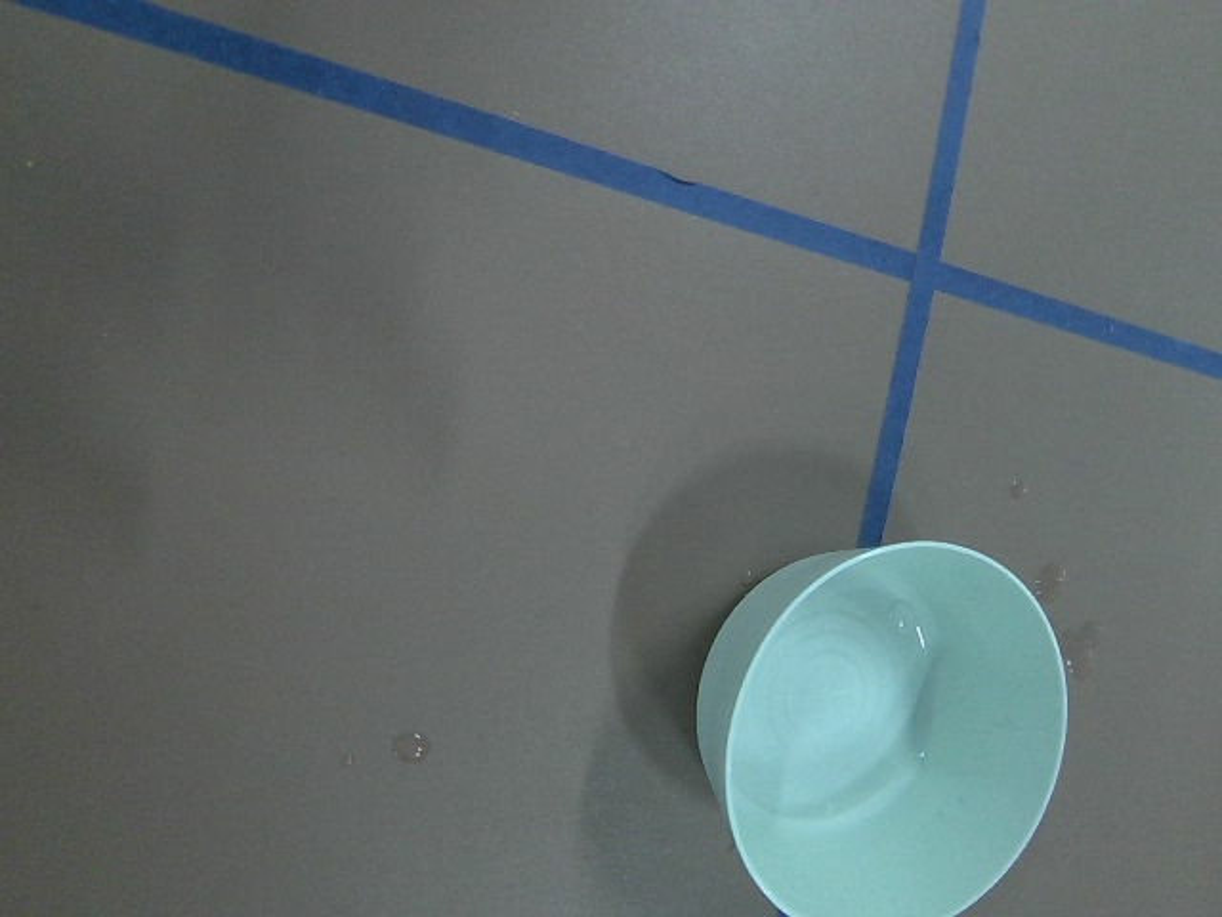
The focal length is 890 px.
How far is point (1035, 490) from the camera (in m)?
0.324
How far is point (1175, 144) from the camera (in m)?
0.334
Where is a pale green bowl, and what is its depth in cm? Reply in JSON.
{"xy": [881, 707], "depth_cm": 30.3}
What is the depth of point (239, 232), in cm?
23.3
